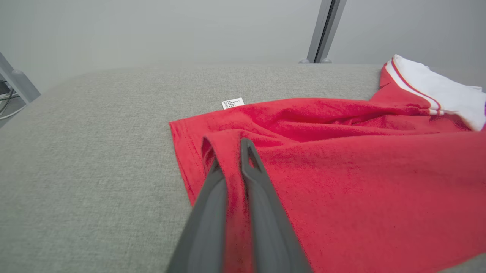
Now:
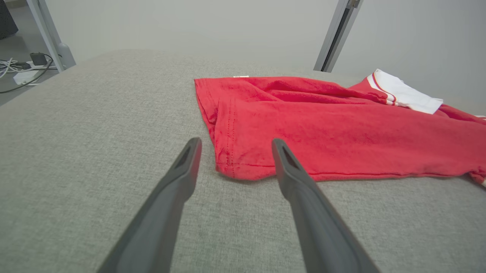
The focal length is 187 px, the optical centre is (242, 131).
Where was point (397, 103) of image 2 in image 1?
[442, 111]
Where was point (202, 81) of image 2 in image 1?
[180, 125]
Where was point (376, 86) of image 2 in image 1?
[404, 85]
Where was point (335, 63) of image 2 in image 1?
[332, 42]
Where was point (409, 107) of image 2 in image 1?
[459, 116]
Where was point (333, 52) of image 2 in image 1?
[328, 30]
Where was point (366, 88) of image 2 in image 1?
[398, 95]
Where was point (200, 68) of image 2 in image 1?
[176, 94]
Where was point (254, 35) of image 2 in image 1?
[235, 24]
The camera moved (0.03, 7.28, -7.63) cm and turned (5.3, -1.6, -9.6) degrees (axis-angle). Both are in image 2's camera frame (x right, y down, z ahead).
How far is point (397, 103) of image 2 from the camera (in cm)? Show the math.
Same point in image 1: (442, 111)
Lens distortion: too large to triangulate
Estimated depth ≈ 26.0 cm
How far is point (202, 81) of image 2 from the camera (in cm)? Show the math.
Same point in image 1: (180, 125)
Lens distortion: small
Corrected for the turn = (180, 125) rotated by (-5.3, 1.6, 9.6) degrees = (186, 132)
Parallax in y = 132 − 81 = 51 px
Pixels from centre = 132 − 131 = 1 px
Depth = (focal length × move down − pixels from centre × move ahead) / parallax = (187 × 7.28 − 1 × (-7.63)) / 51 = (1361.36 − (-7.63)) / 51 = 1368.99 / 51 = 26.8 cm
